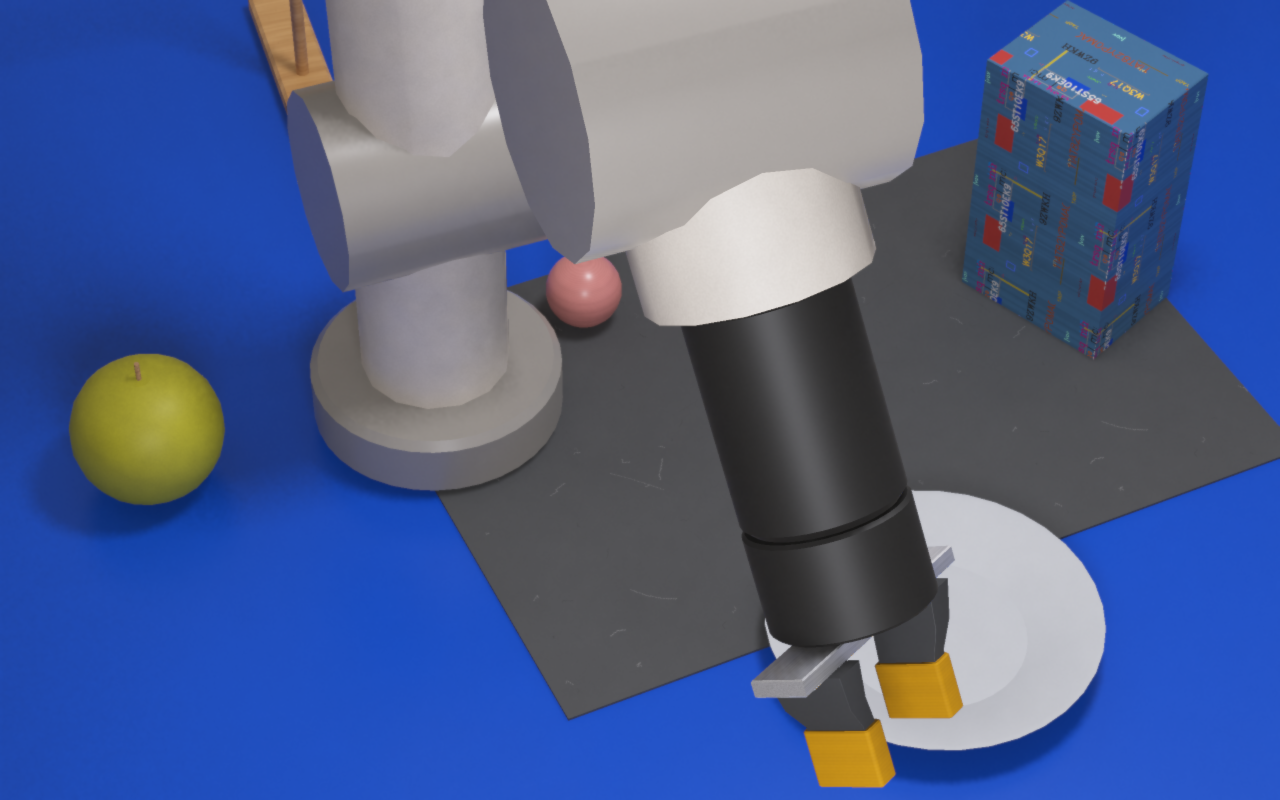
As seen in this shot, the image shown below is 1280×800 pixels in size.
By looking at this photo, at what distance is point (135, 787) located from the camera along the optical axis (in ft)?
4.32

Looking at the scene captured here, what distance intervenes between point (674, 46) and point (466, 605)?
1.992 ft

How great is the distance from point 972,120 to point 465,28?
0.45 meters

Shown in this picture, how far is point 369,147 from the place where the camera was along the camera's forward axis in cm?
132.0

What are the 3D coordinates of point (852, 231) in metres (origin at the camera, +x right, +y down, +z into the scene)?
(0.064, -0.051, 0.876)

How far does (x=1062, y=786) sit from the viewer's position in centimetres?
132.0

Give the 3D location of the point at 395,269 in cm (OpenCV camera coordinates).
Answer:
(-11.4, -6.1, 135.0)

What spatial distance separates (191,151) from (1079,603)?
576 millimetres

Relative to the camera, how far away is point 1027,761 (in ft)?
4.37

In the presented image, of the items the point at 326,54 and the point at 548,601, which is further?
the point at 326,54

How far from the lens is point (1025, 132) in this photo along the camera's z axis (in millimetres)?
1456

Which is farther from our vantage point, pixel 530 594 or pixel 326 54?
pixel 326 54

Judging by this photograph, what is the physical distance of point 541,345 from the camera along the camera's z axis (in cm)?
146.9

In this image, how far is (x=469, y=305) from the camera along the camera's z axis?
1.40m

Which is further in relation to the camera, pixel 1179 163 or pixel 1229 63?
pixel 1229 63

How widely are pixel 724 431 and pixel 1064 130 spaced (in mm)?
587

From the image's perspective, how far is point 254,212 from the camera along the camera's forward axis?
1.59 metres

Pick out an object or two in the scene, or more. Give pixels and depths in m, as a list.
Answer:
- ball [583, 291]: 1.501 m
